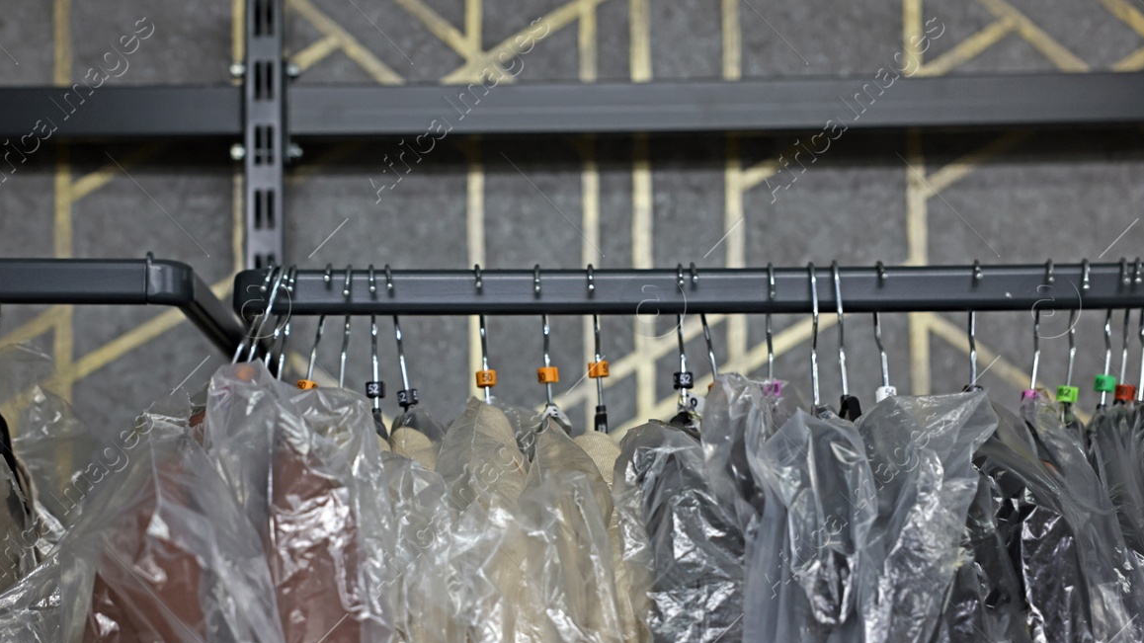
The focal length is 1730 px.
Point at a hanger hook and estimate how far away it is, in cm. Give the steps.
Location: (842, 329)
Endpoints: (835, 260), (847, 395)
Size in the image = √((847 − 835)² + (395 − 260)²) = 136 px
True size ≈ 10.1 cm
Depth = focal length × true size ÷ size in the image = 1730 × 10.1 ÷ 136 = 128.5 cm
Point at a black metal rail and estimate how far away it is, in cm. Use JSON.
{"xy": [748, 289], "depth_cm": 123.1}
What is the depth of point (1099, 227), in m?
1.689
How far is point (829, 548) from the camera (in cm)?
109.4
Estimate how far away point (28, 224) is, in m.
1.724
